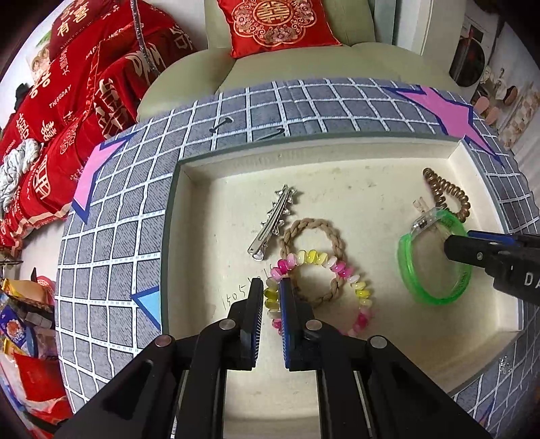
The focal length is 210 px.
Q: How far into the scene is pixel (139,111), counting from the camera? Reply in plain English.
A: Close to 41.0cm.
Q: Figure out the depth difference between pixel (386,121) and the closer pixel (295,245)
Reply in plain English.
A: About 4.8cm further away.
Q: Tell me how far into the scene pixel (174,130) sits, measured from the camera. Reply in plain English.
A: 22.9cm or so.
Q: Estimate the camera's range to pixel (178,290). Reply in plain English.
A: That's 12.8cm.
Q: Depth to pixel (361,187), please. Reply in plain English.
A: It's about 16.0cm away.
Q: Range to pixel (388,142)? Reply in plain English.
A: 15.2cm or so.
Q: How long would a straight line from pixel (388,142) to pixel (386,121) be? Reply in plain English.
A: Around 7.3cm.
